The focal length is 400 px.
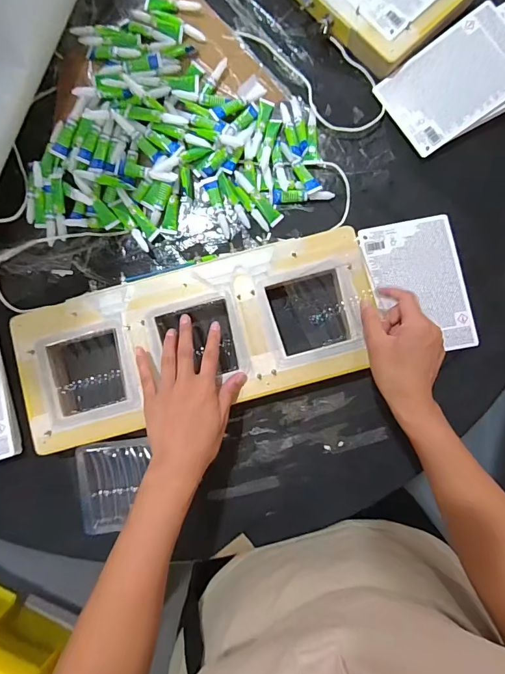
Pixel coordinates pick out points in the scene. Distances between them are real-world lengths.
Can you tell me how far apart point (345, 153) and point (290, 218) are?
0.112 meters

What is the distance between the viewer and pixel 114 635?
349 millimetres

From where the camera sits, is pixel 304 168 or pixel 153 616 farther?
pixel 304 168

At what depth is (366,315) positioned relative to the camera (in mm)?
428

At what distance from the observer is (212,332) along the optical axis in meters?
0.466

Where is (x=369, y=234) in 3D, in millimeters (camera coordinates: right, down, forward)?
(150, -132, 500)

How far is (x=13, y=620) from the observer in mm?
679

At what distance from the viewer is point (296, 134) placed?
1.634 feet

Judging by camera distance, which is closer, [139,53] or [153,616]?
[153,616]

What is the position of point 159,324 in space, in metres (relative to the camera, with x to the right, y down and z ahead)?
(-0.112, -0.017, 0.492)

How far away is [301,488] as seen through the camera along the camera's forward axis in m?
0.498

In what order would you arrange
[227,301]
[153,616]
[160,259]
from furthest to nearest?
[160,259], [227,301], [153,616]

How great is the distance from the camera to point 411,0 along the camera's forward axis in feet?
1.519

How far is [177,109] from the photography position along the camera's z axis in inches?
19.91

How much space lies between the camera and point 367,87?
503mm

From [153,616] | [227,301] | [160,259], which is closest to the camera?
[153,616]

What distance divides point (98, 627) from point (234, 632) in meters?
0.117

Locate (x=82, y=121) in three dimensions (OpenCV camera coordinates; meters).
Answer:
(-0.216, -0.276, 0.499)

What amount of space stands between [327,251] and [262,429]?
231 millimetres

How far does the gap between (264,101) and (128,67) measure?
0.584 ft

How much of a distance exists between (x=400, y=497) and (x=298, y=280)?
1.134 feet

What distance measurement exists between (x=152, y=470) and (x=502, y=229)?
495mm

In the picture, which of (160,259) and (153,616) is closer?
(153,616)
